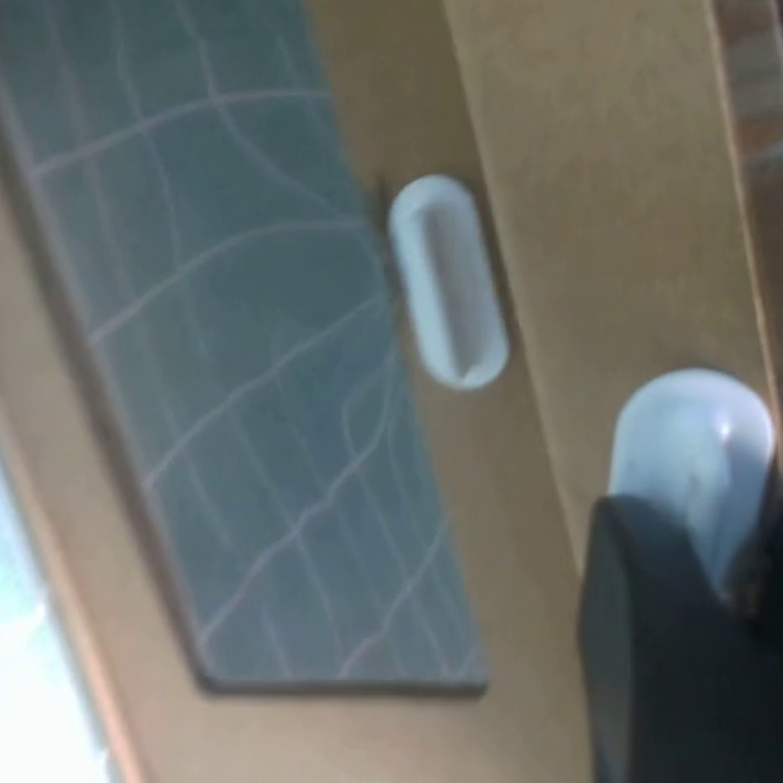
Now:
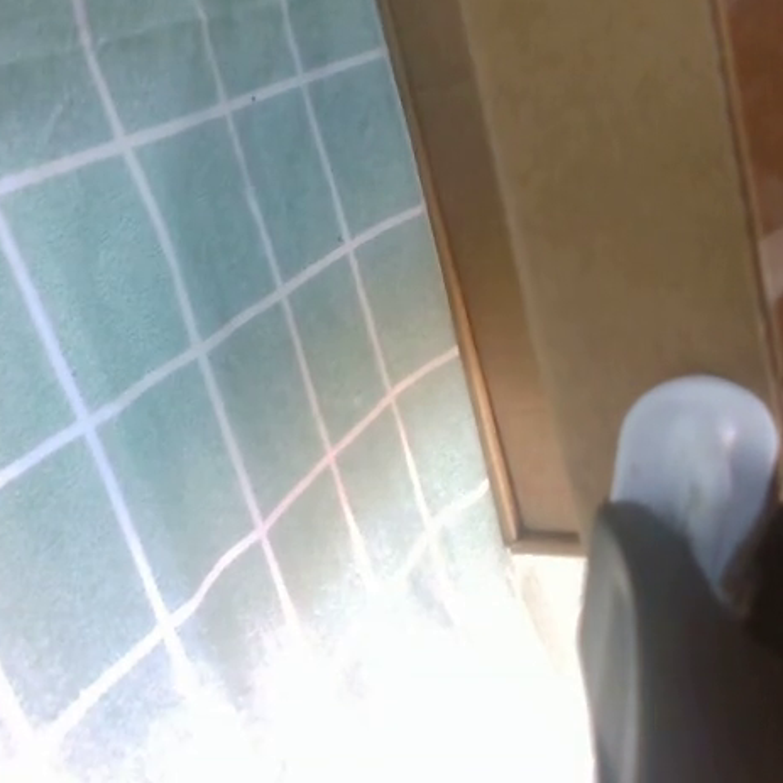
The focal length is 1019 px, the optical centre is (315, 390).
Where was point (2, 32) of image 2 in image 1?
out of view
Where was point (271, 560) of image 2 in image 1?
out of view
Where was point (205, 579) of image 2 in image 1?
out of view
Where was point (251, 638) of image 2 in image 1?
out of view
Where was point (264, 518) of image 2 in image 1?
out of view
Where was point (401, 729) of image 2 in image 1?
out of view
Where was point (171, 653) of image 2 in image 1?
out of view
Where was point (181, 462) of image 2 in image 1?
out of view
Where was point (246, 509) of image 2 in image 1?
out of view
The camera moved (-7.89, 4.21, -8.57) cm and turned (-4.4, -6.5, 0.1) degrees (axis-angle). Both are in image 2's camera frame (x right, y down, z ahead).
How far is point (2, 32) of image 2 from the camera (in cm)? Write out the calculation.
In image 1: out of view, so can't triangulate
Depth ≈ 19.9 cm
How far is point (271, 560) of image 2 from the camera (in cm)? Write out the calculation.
In image 1: out of view, so can't triangulate
Depth ≈ 25.9 cm
